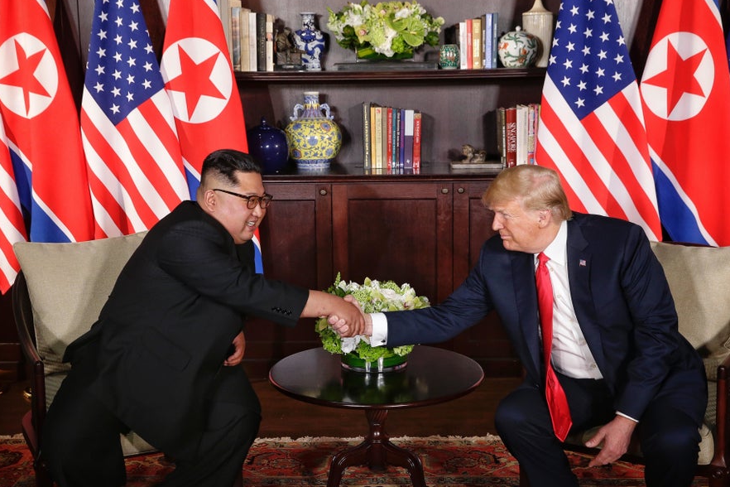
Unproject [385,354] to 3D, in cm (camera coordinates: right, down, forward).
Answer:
(7, 36, 277)

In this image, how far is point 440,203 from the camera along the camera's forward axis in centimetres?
422

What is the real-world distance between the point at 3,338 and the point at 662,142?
3478 mm

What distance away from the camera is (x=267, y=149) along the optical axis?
4.27m

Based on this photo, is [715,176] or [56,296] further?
[715,176]

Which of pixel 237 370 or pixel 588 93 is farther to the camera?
pixel 588 93

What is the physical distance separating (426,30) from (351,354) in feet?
6.65

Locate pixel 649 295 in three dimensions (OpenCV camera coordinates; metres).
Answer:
(0.85, 0.15, 2.51)

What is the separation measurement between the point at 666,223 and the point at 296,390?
220 centimetres

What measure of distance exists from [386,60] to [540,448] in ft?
7.81

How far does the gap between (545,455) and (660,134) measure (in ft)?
6.57

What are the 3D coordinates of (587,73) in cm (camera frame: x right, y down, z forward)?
(104, -80, 395)

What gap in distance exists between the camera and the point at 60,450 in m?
2.47

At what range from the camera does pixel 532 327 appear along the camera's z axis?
2.64 meters

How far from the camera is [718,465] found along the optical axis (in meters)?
2.46

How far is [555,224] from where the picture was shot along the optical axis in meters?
2.61

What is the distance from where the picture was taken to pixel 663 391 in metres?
2.53

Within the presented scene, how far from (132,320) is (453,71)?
231 centimetres

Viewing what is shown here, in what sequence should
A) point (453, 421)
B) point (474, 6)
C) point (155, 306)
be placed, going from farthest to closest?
point (474, 6) > point (453, 421) > point (155, 306)

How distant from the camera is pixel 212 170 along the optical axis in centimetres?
258

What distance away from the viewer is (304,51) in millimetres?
4382

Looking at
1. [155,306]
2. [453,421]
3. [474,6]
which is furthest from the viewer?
[474,6]

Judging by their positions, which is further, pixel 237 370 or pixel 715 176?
pixel 715 176
